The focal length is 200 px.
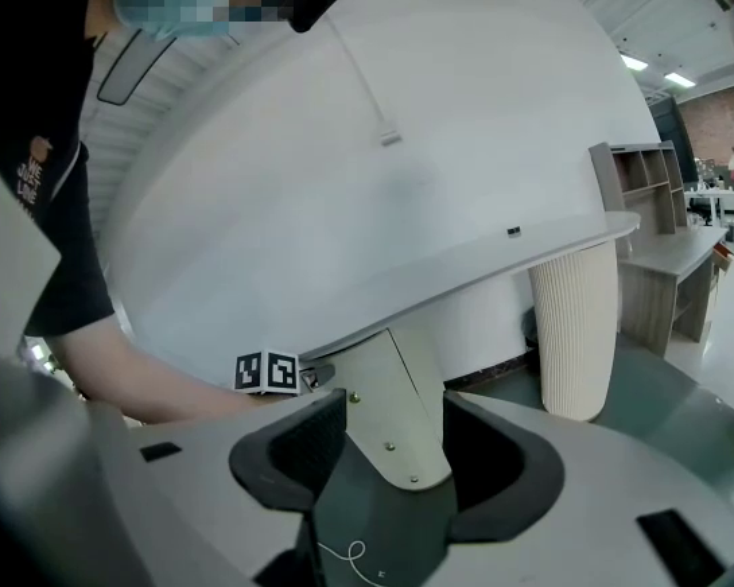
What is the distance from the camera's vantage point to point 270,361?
0.962 feet

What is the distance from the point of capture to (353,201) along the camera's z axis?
871 mm

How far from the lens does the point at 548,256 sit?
0.328m

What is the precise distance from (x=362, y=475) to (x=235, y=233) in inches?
58.34

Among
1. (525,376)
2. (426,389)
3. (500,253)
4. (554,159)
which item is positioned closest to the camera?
(500,253)

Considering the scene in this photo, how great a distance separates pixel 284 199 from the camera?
92.4cm

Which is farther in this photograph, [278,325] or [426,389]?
[278,325]

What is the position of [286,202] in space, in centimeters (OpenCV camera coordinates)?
(-40.2, -44.0, 92.6)

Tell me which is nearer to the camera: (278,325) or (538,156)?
(538,156)

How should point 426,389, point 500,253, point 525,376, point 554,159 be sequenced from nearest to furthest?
point 500,253
point 426,389
point 554,159
point 525,376

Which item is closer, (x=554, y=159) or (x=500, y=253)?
(x=500, y=253)

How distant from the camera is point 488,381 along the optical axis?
0.968m

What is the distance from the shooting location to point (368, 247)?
911 millimetres

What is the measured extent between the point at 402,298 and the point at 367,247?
1.749 ft

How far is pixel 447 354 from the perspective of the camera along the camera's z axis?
997mm

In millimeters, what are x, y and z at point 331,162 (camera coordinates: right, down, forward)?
(-172, -601, 841)

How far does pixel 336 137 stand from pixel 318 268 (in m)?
0.625

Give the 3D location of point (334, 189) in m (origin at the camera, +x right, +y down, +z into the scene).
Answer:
(-0.155, -0.476, 0.872)

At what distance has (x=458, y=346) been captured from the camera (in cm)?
97.5

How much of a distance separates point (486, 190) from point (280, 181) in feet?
3.192

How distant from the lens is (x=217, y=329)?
1211 mm

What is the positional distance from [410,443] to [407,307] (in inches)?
18.71

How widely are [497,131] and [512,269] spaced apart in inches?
32.16
